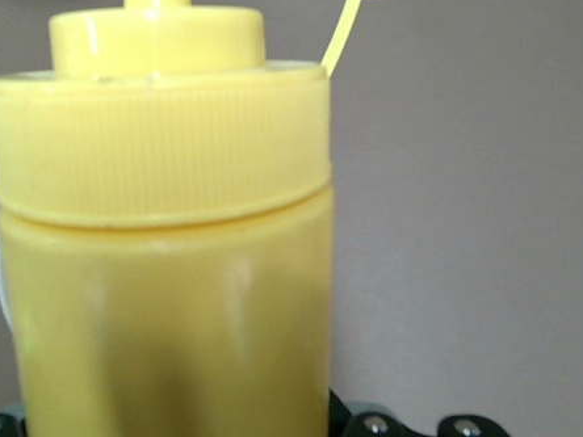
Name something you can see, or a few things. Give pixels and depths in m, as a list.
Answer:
- bottle (167, 263): 0.070 m

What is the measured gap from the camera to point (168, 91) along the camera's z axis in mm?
65

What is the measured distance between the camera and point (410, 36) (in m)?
0.379

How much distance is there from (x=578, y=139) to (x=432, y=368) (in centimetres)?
18.5

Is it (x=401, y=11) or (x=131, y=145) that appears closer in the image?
(x=131, y=145)

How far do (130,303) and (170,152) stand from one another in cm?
2.3

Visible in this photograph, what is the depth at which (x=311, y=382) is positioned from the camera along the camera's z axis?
0.097 meters

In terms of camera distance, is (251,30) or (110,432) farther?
(251,30)

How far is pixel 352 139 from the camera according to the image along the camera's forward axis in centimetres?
36.6

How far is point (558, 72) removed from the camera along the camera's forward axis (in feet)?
1.214

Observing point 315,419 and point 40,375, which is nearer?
point 40,375

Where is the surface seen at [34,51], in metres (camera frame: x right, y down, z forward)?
(-0.210, -0.136, 0.390)

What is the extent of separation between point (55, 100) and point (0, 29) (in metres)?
0.418

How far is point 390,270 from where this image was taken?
0.349m

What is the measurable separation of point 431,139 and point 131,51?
1.046 ft

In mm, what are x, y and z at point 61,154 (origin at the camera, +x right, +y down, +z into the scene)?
(-31, -9, 66)

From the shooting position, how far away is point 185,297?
7.3cm

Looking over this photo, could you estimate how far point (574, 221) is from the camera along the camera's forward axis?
35.1cm
